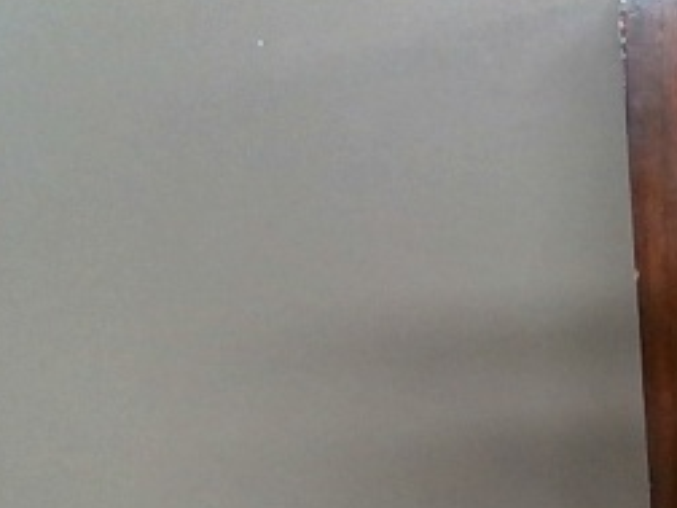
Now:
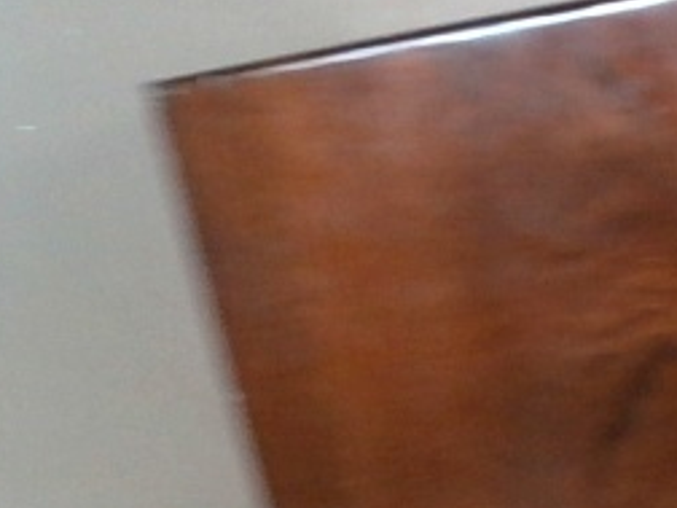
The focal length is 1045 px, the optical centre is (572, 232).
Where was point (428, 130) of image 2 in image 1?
out of view
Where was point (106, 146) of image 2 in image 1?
[345, 69]
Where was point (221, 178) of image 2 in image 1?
[669, 51]
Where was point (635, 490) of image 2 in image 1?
out of view
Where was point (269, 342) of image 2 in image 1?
out of view
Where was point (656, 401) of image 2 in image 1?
out of view
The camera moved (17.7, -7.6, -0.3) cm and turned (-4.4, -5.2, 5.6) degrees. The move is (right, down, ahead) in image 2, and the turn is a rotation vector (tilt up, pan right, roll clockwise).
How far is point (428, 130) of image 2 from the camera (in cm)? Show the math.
Same point in image 1: out of view, so can't triangulate
Depth by eye: about 33.8 cm
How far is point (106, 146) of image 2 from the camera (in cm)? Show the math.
Same point in image 1: (345, 69)
Lens distortion: small
Corrected for the turn = (345, 69) rotated by (4.4, 5.2, -5.6) degrees = (421, 7)
Shift in x = 421 - 106 = 315 px
Pixels from centre = 421 - 572 = -151 px
Depth = (focal length * move right - pixels from centre * move ahead) / shift = (1045 * 17.7 - (-151) * (-0.3)) / 315 = (18496.5 - 45.3) / 315 = 18451.2 / 315 = 58.6 cm
